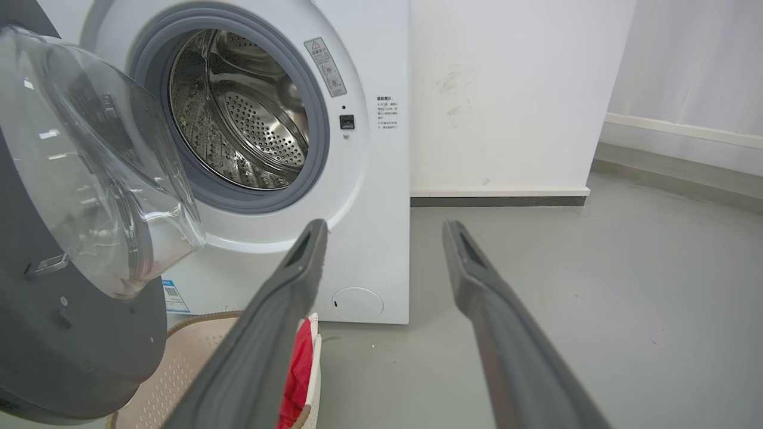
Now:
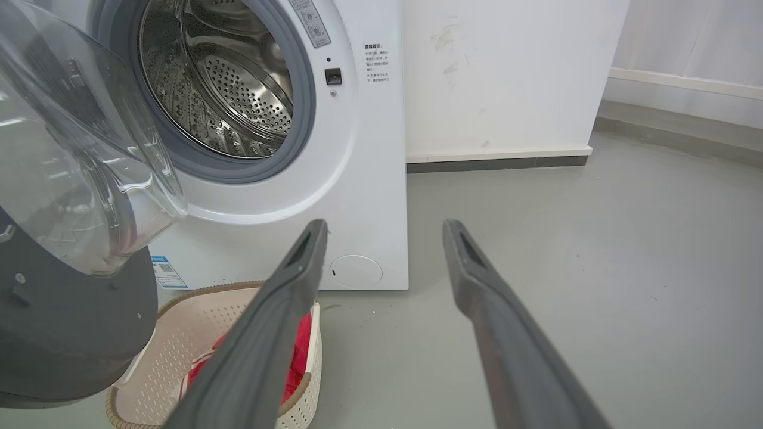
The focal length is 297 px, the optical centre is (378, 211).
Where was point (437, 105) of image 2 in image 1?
[440, 144]
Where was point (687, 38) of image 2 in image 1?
[679, 87]
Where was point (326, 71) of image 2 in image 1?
[341, 117]
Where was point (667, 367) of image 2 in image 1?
[666, 412]
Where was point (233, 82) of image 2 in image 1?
[250, 116]
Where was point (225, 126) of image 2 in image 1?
[239, 156]
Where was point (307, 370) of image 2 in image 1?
[307, 403]
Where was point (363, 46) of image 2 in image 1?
[376, 98]
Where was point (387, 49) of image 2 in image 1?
[396, 101]
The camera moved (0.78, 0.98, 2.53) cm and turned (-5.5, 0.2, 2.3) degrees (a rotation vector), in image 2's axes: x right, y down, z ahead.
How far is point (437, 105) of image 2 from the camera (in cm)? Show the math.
In image 1: (440, 144)
Lens distortion: small
Corrected for the turn = (440, 144) rotated by (5.5, -0.2, -2.3) degrees = (437, 111)
Disparity in y = 111 - 105 = 6 px, too small to triangulate
Estimated depth ≈ 99.9 cm
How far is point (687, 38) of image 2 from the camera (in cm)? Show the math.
In image 1: (679, 87)
Lens distortion: too large to triangulate
Estimated depth ≈ 112.2 cm
